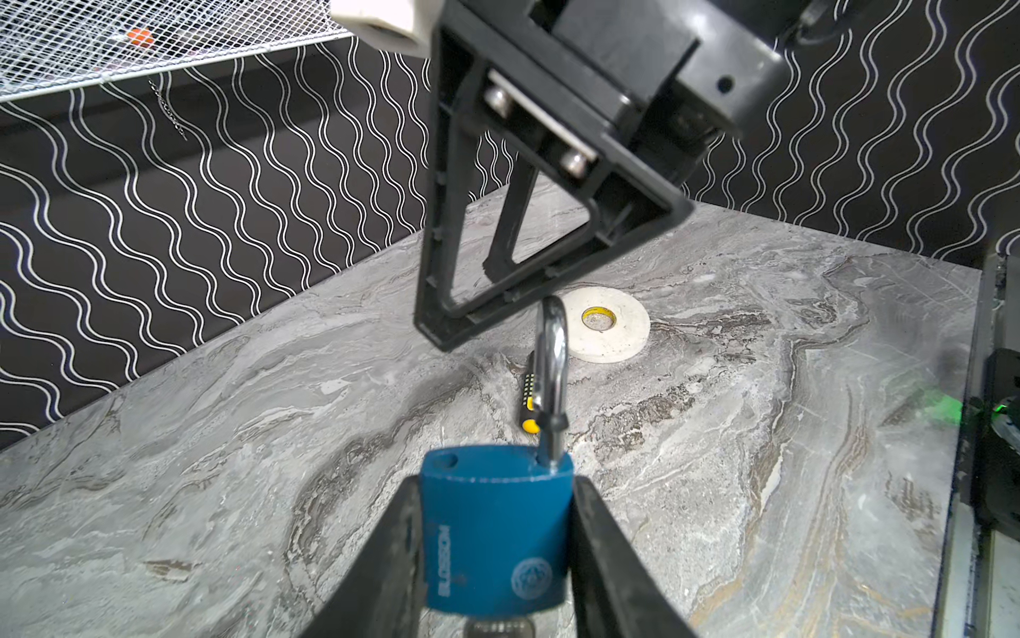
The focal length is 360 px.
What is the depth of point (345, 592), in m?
0.064
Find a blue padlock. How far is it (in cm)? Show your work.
Pixel: (494, 499)
Edges: (424, 531), (567, 531)
Apparent size = 567 − 424 = 143 px
Physical size ≈ 3.4 cm
Distance = focal length × physical size ÷ apparent size = 360 × 3.4 ÷ 143 = 8.6 cm
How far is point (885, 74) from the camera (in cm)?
44.5
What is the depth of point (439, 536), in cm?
8.3
